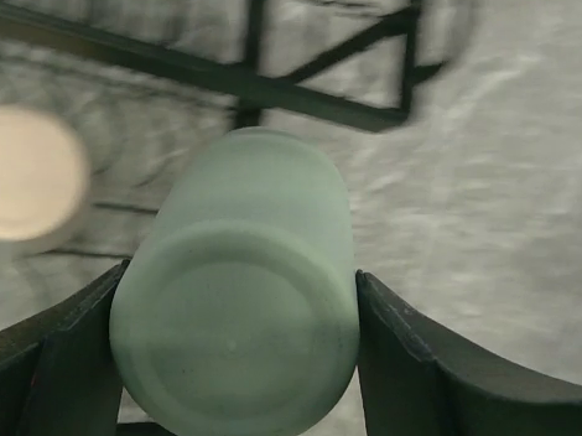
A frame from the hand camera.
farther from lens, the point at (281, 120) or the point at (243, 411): the point at (281, 120)
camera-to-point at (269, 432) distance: 4.6in
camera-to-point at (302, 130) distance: 17.6in
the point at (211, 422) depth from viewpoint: 4.5in
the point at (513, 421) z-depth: 2.0in
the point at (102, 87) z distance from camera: 14.3in
